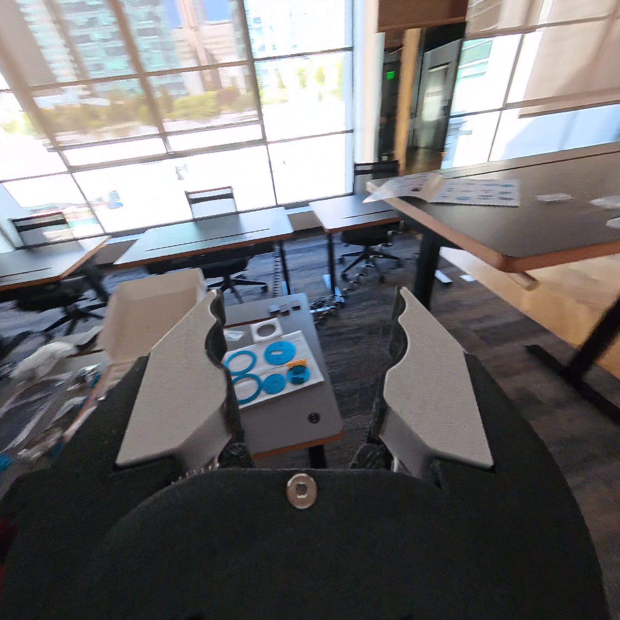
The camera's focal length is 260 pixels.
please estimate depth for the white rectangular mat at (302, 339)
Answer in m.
Approximately 1.03 meters.
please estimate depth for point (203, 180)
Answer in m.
Approximately 3.55 meters.
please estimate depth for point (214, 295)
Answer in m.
Approximately 0.12 meters.
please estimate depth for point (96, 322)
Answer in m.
Approximately 2.57 meters.
